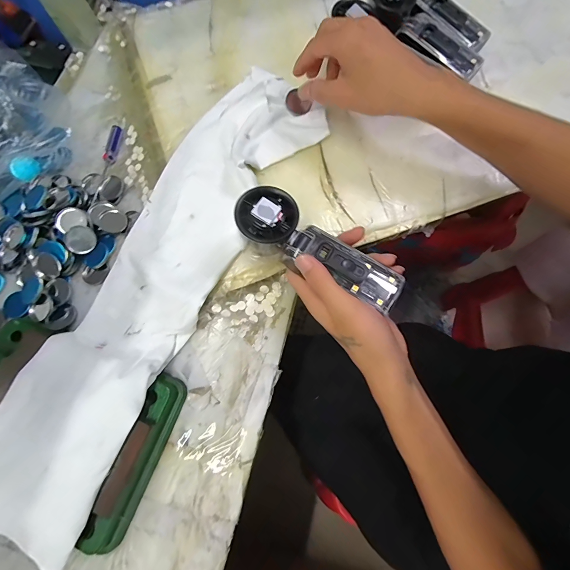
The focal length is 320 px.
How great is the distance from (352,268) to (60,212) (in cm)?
33.3

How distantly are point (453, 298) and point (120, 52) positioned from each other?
1.042 meters

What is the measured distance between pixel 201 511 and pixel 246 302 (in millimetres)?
200

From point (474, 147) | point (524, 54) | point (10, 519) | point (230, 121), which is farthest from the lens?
point (524, 54)

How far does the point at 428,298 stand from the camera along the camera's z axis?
3.646ft

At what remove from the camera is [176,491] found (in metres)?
0.304

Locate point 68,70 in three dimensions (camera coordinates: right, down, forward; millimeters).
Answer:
(-325, -320, 481)

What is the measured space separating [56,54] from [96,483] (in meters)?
0.722

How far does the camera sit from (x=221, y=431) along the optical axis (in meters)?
0.317

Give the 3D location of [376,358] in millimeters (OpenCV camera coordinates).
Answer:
(75, 61, 265)

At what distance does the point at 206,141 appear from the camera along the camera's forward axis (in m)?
0.381

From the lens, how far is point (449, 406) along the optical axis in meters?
0.430

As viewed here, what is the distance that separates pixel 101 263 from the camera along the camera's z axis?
0.372 meters

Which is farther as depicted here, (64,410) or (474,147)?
(474,147)

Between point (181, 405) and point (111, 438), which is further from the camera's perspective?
point (181, 405)

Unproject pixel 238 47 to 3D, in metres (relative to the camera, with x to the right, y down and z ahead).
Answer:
(-0.063, -0.320, 0.432)

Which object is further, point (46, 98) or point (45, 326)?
point (46, 98)

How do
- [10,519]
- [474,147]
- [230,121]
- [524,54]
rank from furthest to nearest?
1. [524,54]
2. [230,121]
3. [474,147]
4. [10,519]

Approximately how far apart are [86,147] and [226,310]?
30.0 centimetres

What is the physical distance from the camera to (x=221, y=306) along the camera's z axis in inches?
13.26

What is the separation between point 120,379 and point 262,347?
135 mm

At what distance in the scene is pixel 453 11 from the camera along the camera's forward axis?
1.322 feet

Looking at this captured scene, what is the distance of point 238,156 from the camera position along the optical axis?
0.348 meters
